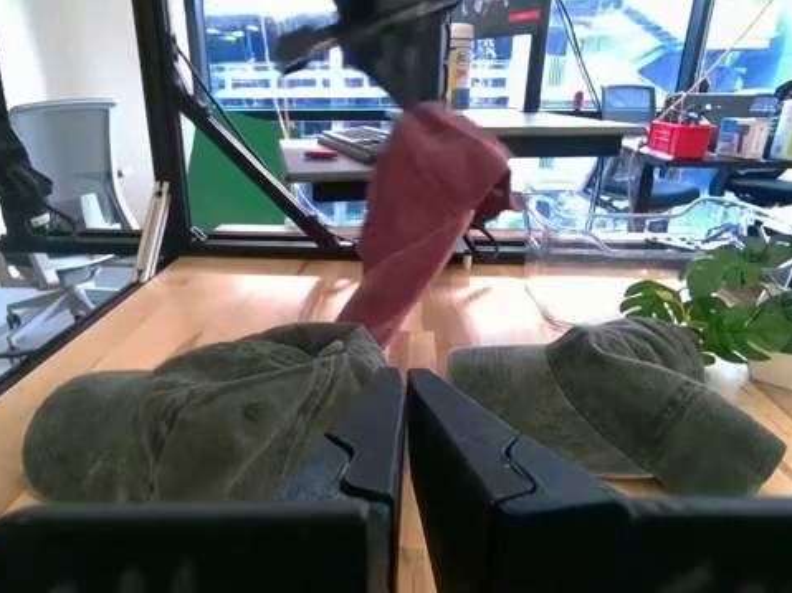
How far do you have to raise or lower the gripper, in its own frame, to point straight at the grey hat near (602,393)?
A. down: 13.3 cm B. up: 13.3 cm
A
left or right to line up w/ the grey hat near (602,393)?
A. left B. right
B
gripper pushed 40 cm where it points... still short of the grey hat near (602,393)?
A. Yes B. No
B
